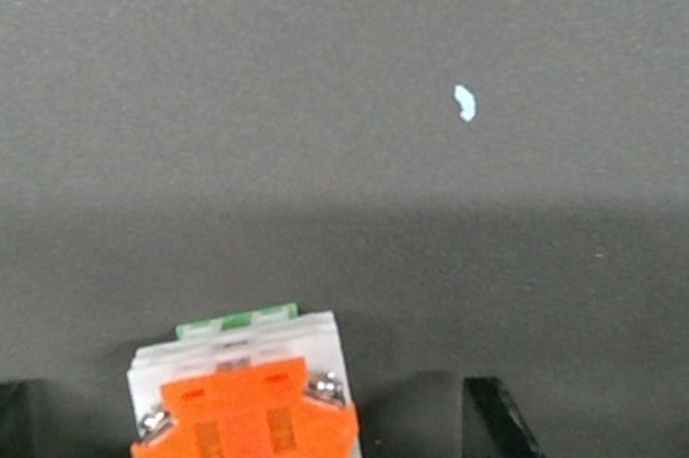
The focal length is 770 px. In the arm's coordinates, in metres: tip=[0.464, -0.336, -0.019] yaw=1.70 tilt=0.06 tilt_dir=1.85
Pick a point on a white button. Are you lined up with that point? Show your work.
White button: pixel (247, 443)
Where the gripper would land: (250, 433)
Gap right in the image ≈ 0.000 m
Gap up in the image ≈ 0.016 m
Image right, in the arm's axes = (cos(yaw), sin(yaw)) = (cos(1.70), sin(1.70)) = (-0.129, 0.992)
Image up, in the arm's axes = (-sin(yaw), cos(yaw)) = (-0.992, -0.129)
Move = gap right × image right + gap up × image up = 0.000 × (-0.129, 0.992) + 0.016 × (-0.992, -0.129) = (-0.016, -0.002) m
Target = tip + move = (0.464, -0.336) + (-0.016, -0.002) = (0.448, -0.338) m
Distance to move = √((-0.016)² + (-0.002)²) = 0.016 m
Lined up (within 0.02 m)? 0.016 < 0.02, so yes
